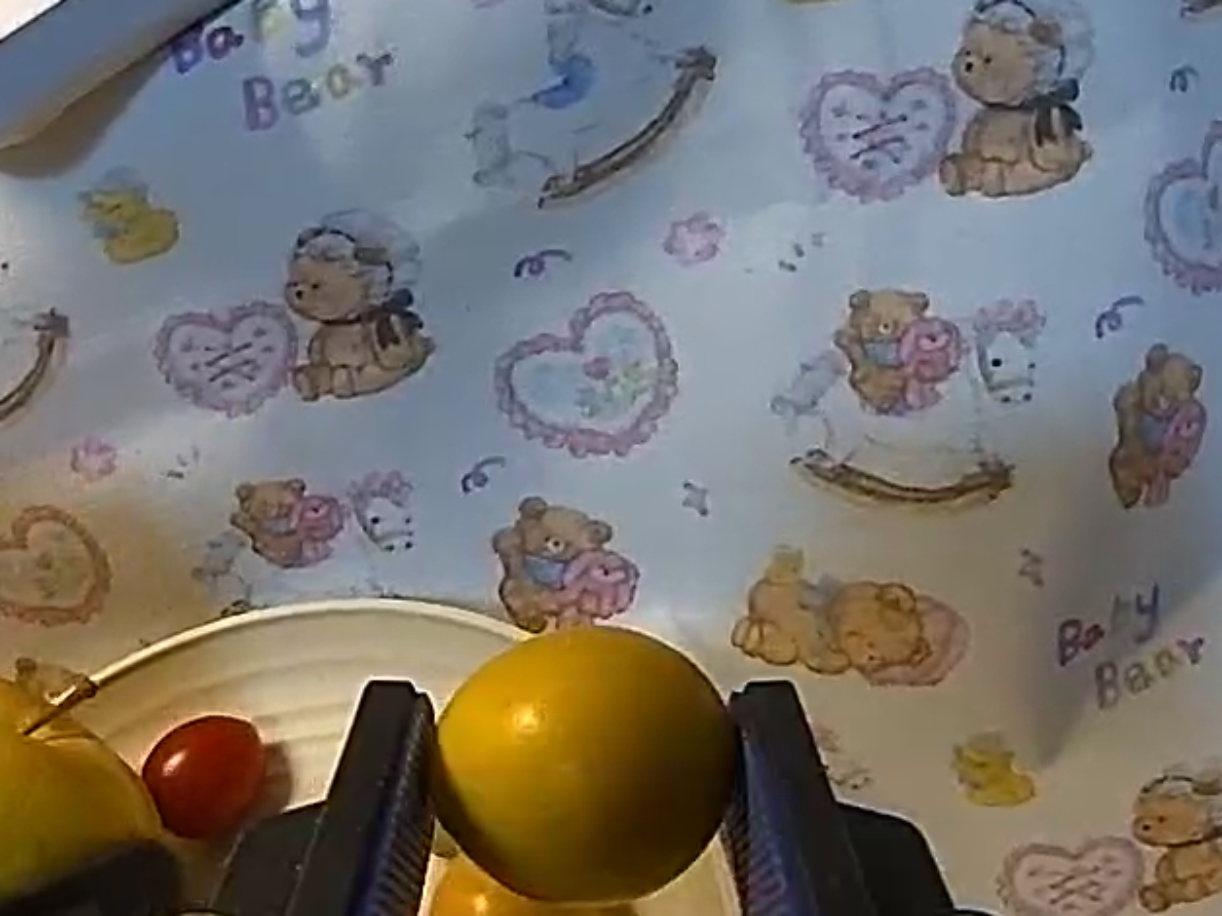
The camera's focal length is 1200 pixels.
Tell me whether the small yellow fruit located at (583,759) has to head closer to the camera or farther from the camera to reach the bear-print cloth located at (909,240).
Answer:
Farther
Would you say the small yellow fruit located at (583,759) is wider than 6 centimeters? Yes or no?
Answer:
No
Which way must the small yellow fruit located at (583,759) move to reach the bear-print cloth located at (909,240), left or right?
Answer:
Right
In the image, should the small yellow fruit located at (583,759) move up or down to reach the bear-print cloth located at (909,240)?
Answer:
Up
